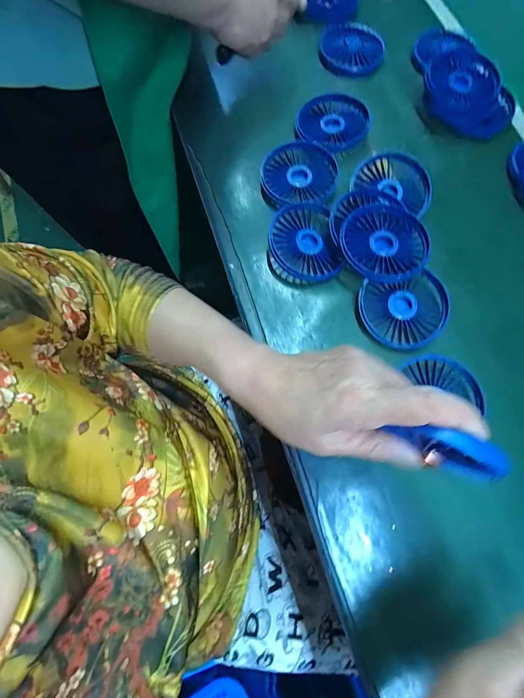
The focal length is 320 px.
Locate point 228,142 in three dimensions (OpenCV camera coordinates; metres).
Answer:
(-0.051, -0.320, 0.500)

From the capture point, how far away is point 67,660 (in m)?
0.173

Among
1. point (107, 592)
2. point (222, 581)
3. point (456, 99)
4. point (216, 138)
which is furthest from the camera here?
point (216, 138)

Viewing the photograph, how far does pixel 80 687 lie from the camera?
17.5 centimetres

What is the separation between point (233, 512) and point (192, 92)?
1.681 ft

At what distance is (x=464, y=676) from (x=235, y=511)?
0.209 metres

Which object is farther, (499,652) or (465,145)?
(465,145)

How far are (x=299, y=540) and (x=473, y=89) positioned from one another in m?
0.617

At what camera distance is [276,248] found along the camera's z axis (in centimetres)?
34.0

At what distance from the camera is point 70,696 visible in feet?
0.559

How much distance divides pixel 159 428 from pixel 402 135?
1.407 ft

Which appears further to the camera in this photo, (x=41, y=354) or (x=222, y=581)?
(x=222, y=581)

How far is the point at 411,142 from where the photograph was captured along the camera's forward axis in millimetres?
389

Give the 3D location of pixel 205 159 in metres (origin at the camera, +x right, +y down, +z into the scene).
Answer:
(-0.091, -0.302, 0.514)

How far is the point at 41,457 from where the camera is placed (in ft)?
0.590

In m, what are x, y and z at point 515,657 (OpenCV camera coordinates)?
(0.144, 0.175, 0.183)

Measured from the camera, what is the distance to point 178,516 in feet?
0.788

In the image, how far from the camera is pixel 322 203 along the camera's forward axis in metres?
0.361

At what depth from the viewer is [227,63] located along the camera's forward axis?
1.292 ft

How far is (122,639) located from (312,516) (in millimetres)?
159

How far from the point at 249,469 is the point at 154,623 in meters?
0.238

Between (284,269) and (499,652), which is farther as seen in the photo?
(284,269)

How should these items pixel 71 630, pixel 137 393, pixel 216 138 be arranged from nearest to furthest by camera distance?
pixel 71 630
pixel 137 393
pixel 216 138
